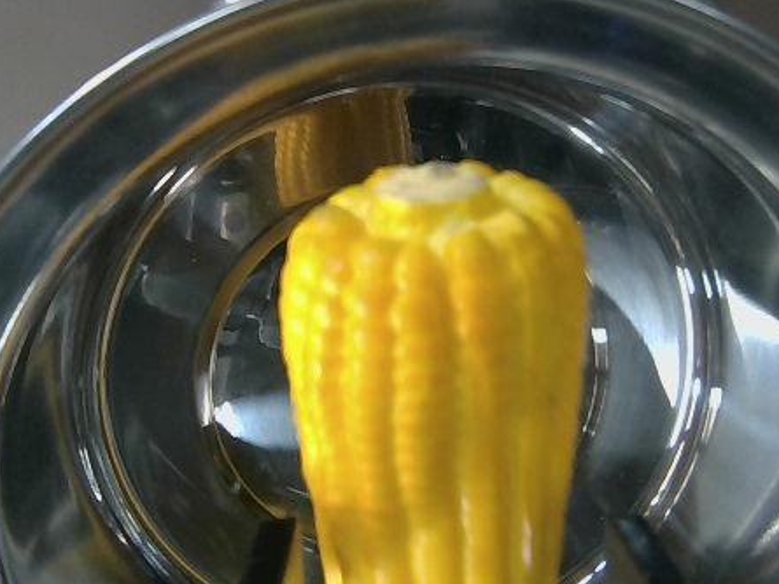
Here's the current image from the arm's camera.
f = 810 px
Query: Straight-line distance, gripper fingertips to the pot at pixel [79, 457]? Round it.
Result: About 0.11 m from the pot.
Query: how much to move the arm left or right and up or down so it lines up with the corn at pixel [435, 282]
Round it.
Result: 0.00 m to the left and 0.06 m up should do it.
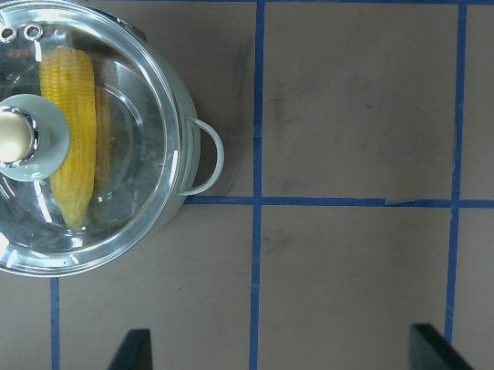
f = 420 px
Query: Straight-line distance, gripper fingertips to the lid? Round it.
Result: About 0.26 m from the lid.
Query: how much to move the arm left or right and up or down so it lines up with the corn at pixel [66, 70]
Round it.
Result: 0.19 m to the left and 0.14 m up should do it.
